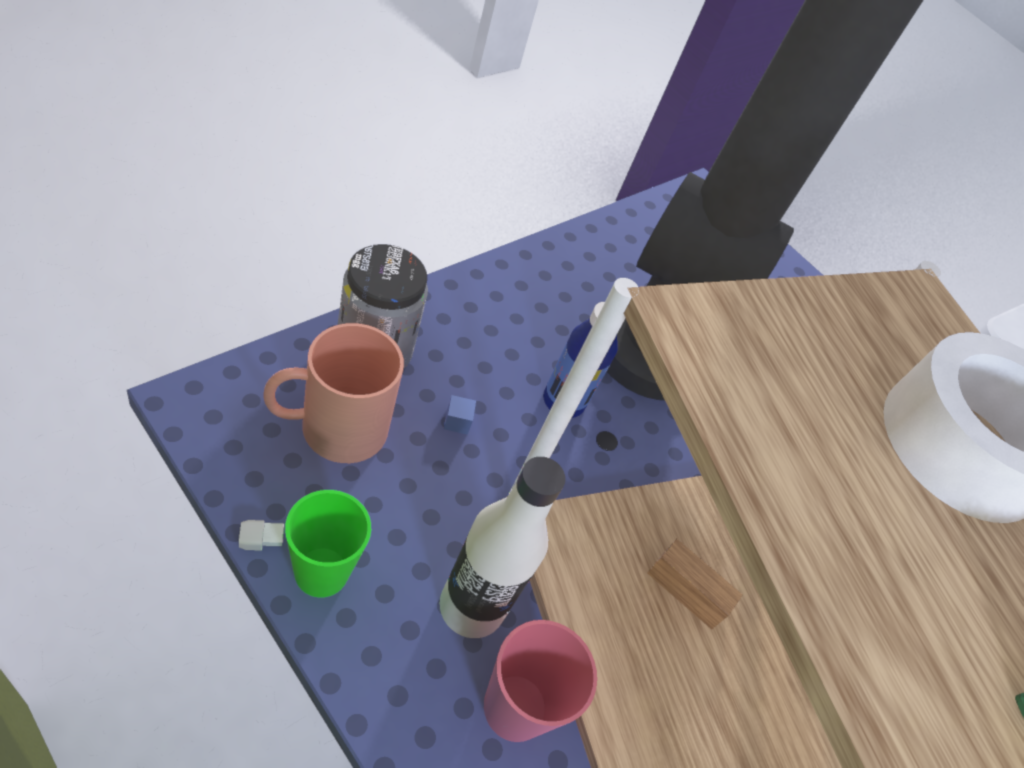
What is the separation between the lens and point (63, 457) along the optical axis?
4.522 ft

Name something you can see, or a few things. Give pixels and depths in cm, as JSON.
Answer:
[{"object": "jar", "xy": [386, 293], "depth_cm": 75.5}, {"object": "coin", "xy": [606, 441], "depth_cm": 86.8}]

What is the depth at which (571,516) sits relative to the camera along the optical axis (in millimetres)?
785

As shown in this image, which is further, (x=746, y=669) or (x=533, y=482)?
(x=746, y=669)

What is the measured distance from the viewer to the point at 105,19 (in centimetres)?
210.5

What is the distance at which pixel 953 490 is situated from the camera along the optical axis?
1.585 ft

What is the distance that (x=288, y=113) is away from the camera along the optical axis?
2.063 m

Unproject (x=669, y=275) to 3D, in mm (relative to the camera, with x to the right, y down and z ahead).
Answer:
(159, -109, 815)

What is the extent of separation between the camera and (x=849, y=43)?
0.657m

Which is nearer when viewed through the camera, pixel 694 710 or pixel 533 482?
pixel 533 482

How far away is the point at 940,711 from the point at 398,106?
2.077 m

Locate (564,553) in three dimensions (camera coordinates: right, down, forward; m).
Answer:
(0.049, 0.159, 0.759)

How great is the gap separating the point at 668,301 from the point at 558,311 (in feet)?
1.427

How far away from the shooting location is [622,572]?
762 mm

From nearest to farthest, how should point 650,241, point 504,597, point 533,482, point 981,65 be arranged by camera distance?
point 533,482, point 504,597, point 650,241, point 981,65

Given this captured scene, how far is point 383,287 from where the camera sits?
759 mm

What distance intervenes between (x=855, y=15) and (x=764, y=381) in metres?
0.339

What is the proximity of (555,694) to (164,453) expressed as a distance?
1.348ft
